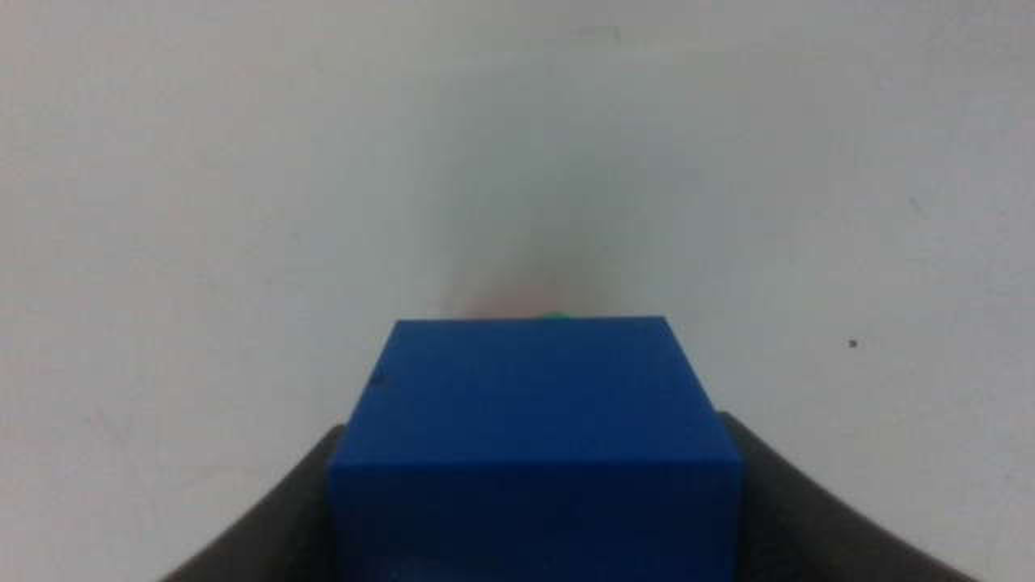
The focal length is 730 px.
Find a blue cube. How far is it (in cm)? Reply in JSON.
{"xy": [537, 466], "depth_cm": 8.6}
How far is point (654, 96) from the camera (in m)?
0.276
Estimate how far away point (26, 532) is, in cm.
26.8
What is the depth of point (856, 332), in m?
0.283
